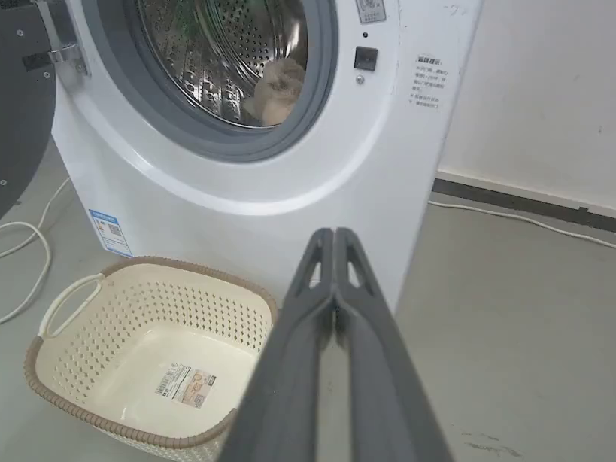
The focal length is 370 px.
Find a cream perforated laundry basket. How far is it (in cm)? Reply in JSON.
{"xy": [141, 366], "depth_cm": 60.1}
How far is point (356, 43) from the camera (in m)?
0.37
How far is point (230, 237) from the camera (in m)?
0.59
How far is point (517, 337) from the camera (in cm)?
68.3
